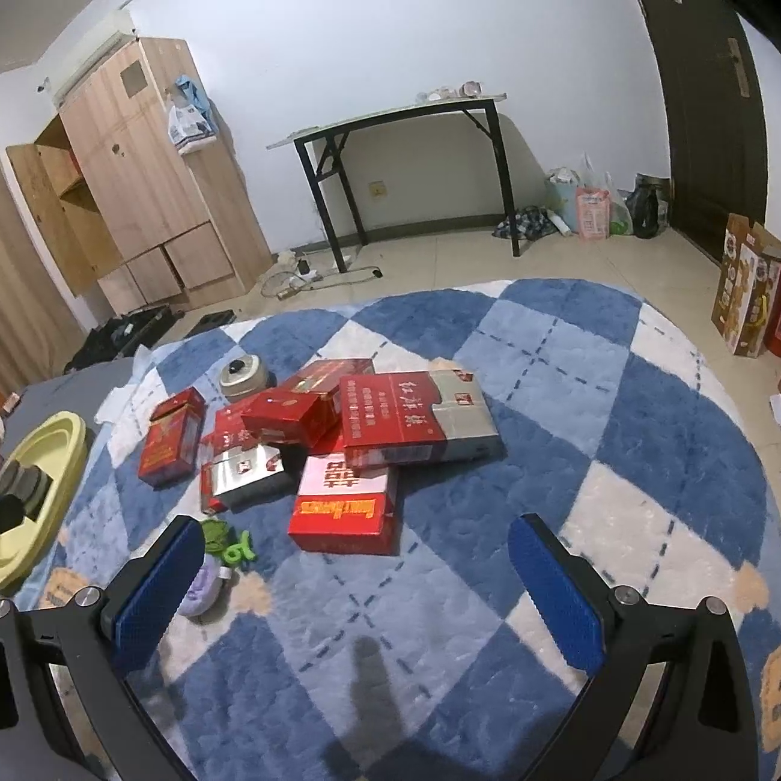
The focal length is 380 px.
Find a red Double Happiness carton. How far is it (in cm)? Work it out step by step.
Pixel: (406, 416)
Opposite edges: (342, 424), (488, 410)
Size in the image = √((488 - 342)² + (424 - 410)²) = 147 px
Actual size ≈ 10.3 cm
Distance = focal length × actual size / size in the image = 380 × 10.3 / 147 = 26.6 cm
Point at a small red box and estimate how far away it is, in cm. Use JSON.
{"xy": [169, 449], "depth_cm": 33.2}
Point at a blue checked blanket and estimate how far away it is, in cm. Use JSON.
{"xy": [416, 665], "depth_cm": 17.3}
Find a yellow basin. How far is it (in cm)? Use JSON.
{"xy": [56, 449], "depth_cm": 48.8}
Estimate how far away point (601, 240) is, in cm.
144.3
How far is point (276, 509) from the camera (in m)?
0.277
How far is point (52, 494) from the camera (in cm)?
34.9
